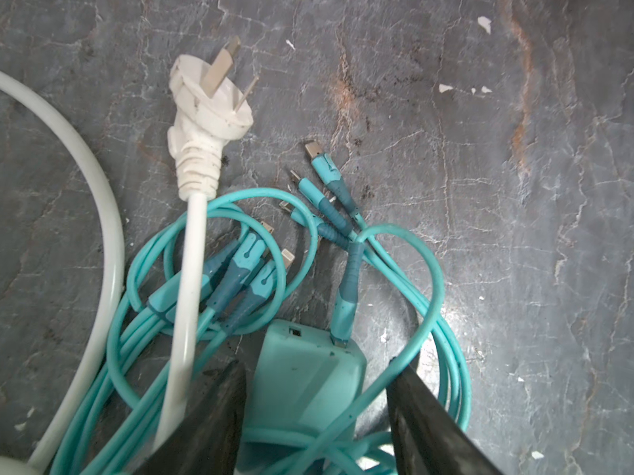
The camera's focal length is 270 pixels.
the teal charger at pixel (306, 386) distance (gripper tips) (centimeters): 0.3
